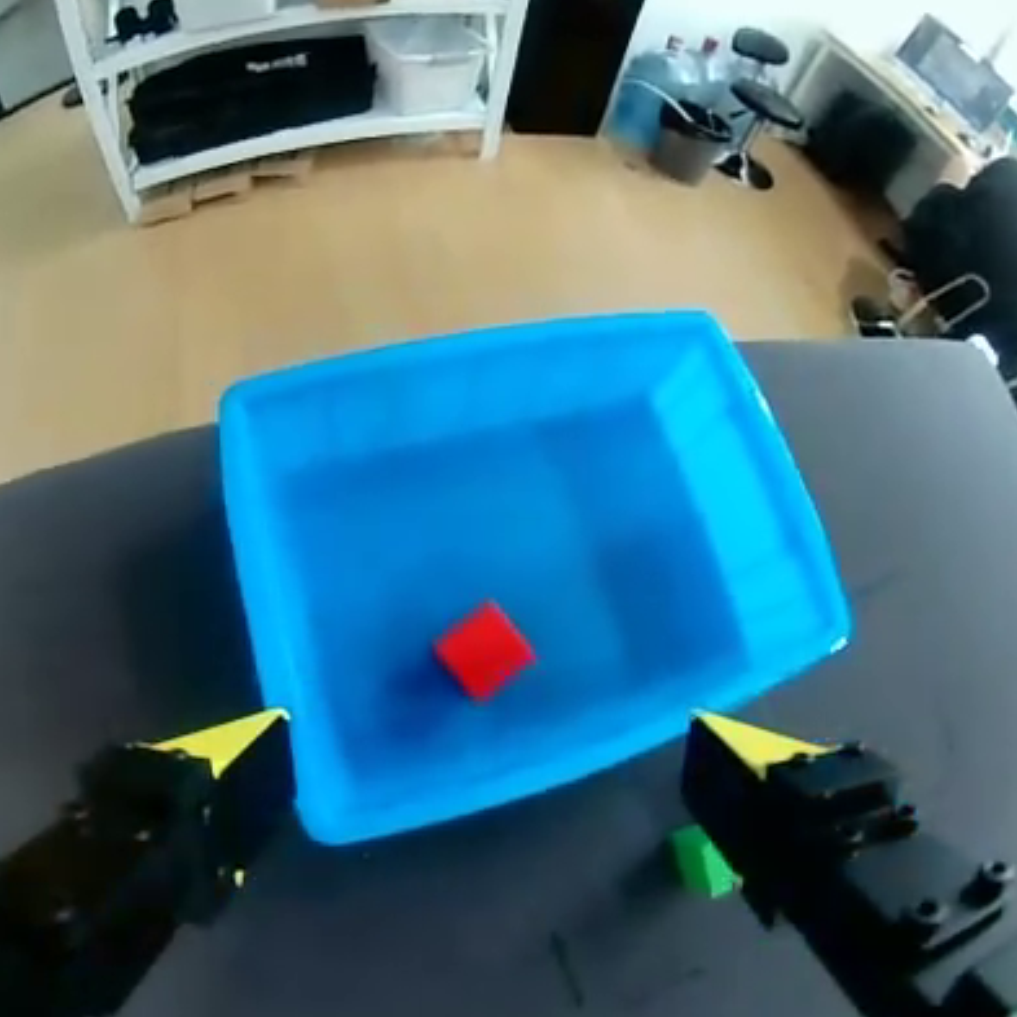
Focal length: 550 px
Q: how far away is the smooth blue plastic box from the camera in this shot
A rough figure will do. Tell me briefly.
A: Somewhere near 27 centimetres.
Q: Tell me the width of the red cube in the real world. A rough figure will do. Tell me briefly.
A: roughly 3 centimetres
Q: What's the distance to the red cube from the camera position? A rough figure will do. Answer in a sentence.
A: It's about 21 centimetres away.
